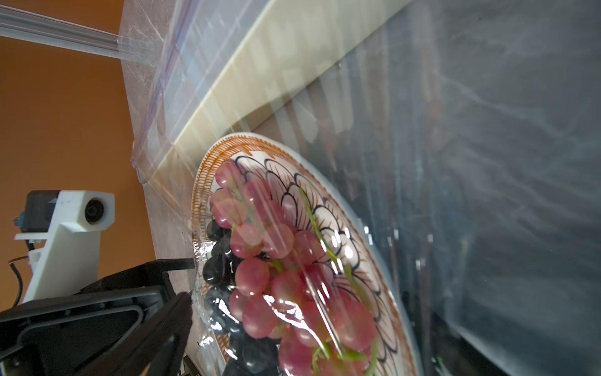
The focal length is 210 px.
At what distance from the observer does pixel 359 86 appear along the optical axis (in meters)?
0.11

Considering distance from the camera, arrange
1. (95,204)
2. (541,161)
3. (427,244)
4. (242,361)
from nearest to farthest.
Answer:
(541,161), (427,244), (242,361), (95,204)

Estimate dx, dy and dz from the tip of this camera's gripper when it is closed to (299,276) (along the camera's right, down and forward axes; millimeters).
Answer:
(2, -6, 13)

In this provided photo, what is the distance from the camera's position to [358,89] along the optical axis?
111 millimetres

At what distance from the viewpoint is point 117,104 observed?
23.04 inches

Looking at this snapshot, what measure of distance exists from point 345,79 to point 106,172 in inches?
27.27

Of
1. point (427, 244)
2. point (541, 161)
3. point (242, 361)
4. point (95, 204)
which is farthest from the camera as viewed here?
point (95, 204)

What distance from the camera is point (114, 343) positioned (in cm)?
12.7

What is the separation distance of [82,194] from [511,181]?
27.0cm

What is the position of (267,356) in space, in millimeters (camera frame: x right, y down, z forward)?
(-14, 87, 113)

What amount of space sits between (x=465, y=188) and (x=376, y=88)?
57 millimetres

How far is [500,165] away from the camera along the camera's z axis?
0.08 m

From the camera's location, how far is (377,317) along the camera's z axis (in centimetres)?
8.6

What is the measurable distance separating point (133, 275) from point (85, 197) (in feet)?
0.26

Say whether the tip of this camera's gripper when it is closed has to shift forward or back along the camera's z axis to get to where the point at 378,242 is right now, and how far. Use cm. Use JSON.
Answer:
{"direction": "forward", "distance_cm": 2.0}

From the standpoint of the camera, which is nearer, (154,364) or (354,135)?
(154,364)

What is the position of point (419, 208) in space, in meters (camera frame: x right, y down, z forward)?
(0.059, 0.011, 0.098)

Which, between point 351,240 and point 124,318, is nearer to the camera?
point 351,240

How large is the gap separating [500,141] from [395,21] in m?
0.06

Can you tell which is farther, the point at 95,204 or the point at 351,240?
the point at 95,204

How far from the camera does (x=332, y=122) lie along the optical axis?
0.12 meters

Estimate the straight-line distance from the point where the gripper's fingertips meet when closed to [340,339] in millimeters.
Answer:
23

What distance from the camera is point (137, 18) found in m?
0.39

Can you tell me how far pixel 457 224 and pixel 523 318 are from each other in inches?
1.43

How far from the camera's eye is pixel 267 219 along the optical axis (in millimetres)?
124

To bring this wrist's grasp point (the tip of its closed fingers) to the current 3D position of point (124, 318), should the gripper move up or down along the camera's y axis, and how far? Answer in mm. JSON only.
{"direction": "down", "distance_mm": 26}

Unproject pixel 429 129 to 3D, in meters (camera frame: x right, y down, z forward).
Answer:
(0.059, -0.022, 0.091)
